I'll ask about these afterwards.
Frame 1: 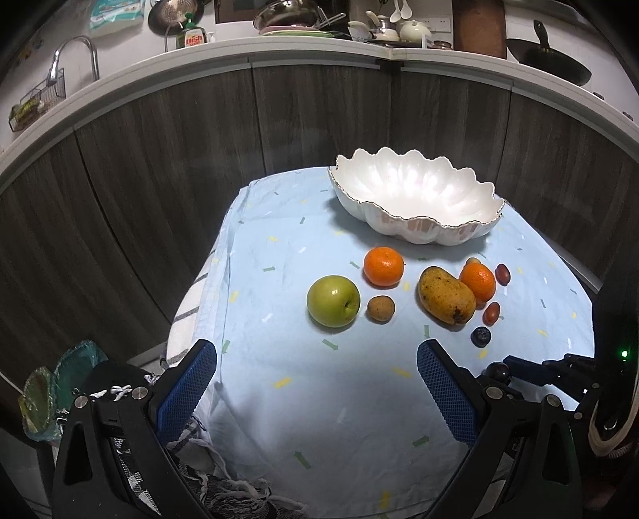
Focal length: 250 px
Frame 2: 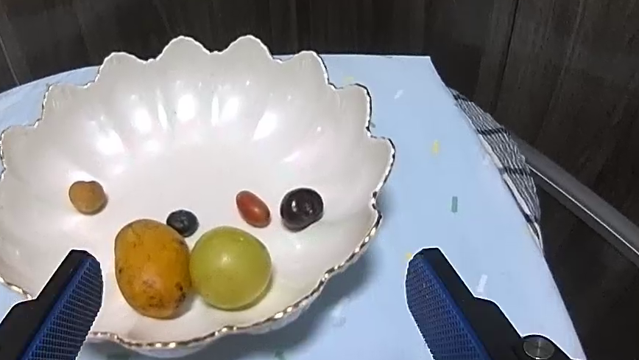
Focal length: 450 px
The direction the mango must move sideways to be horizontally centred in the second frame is right.
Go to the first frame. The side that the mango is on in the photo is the right.
